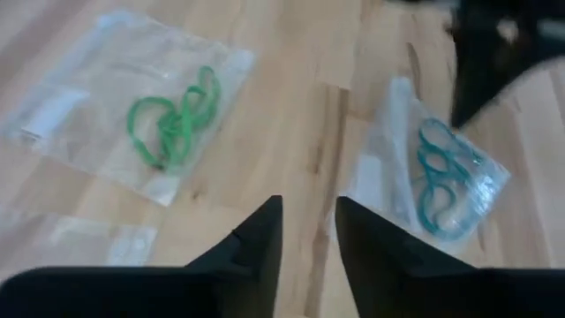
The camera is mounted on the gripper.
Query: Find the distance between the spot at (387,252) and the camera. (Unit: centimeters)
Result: I'd estimate 6.5 centimeters.
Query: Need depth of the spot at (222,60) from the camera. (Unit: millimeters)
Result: I'd estimate 270 millimeters.
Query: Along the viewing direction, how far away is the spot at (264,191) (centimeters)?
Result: Around 21.7 centimeters.
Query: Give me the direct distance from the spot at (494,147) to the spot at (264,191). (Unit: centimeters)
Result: They're about 22.0 centimeters apart.
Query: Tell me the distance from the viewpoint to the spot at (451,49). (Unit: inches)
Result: It's about 12.6 inches away.
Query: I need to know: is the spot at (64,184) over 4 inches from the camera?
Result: Yep
